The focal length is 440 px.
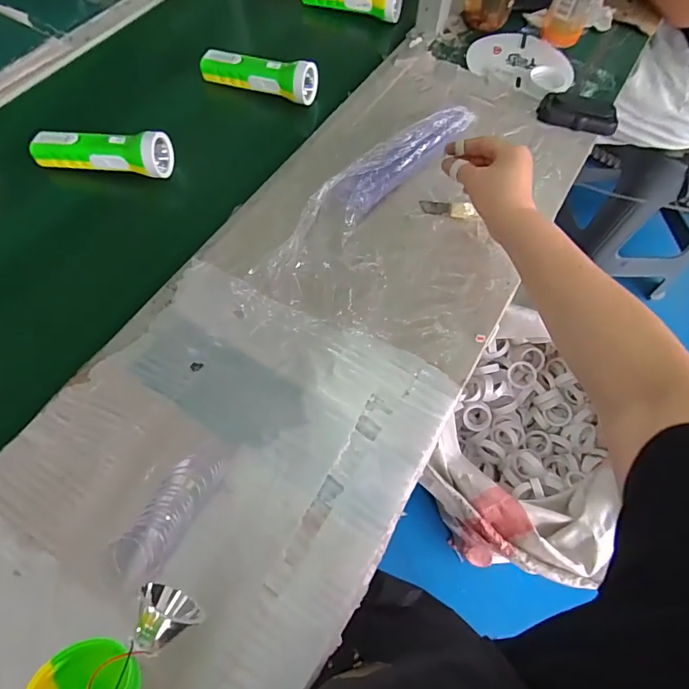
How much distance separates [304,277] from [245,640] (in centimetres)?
33.3

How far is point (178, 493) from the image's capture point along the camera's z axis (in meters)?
0.391

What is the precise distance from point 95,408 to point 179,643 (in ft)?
0.706

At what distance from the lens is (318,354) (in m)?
0.459

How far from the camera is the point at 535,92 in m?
0.594

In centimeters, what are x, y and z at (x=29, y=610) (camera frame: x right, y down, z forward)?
(-24.8, 20.9, 35.0)

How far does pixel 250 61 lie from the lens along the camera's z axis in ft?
1.882

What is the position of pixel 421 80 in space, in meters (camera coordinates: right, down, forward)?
(0.106, -0.364, 0.612)

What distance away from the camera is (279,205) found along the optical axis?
1.722ft

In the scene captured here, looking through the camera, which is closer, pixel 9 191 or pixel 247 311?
pixel 247 311

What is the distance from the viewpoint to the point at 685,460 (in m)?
0.264

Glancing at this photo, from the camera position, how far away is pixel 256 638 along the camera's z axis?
1.139ft

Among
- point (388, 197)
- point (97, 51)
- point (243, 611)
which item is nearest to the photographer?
point (243, 611)

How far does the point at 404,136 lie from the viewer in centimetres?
51.7

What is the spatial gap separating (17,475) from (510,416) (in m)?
0.760

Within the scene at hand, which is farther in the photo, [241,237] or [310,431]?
[241,237]

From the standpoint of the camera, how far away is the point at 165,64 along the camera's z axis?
650 millimetres

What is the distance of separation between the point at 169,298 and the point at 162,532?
235mm

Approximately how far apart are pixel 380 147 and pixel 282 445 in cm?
35.0

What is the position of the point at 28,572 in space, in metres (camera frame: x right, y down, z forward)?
(-0.256, 0.185, 0.359)

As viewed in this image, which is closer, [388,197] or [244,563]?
[244,563]

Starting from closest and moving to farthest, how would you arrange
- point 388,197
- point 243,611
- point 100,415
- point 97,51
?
point 243,611
point 100,415
point 388,197
point 97,51

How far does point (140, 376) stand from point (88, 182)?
0.281 meters
